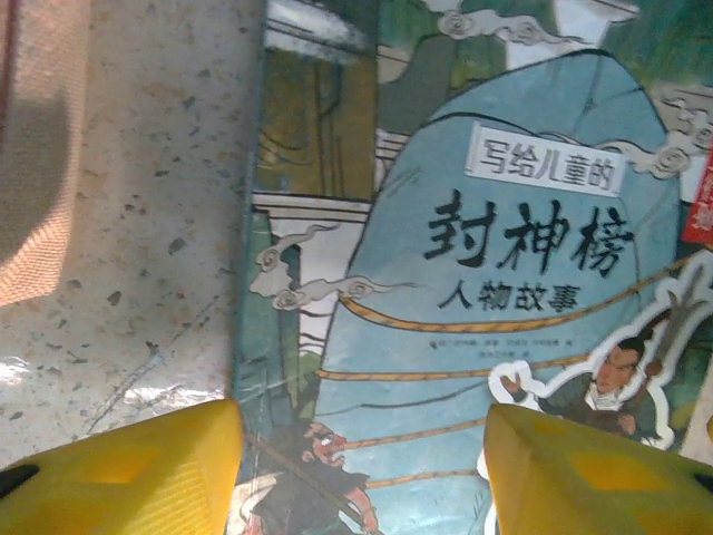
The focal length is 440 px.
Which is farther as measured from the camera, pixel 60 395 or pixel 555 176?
pixel 555 176

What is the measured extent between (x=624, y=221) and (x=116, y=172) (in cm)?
14.6

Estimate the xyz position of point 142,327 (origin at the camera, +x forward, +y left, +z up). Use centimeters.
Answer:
(10.4, 5.2, -1.5)

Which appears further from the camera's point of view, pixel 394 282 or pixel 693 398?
pixel 693 398

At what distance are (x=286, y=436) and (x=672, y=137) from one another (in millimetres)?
150

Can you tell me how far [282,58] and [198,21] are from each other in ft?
0.061

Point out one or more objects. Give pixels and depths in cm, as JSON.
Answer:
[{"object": "cover", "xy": [501, 279], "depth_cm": 13.1}]

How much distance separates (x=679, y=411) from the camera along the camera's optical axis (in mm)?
166

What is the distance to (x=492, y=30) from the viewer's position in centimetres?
10.9

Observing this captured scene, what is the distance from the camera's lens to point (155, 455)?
7.0 cm

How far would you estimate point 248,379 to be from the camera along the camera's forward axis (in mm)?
114

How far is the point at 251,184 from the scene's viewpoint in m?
0.100

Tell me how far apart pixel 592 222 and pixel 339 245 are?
8.2 centimetres

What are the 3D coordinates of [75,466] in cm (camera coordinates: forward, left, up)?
(6.5, 4.3, -3.0)

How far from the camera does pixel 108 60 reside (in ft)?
0.286

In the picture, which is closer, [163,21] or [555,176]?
[163,21]

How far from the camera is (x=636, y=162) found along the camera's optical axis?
0.134 metres

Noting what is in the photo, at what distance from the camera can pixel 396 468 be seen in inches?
5.54
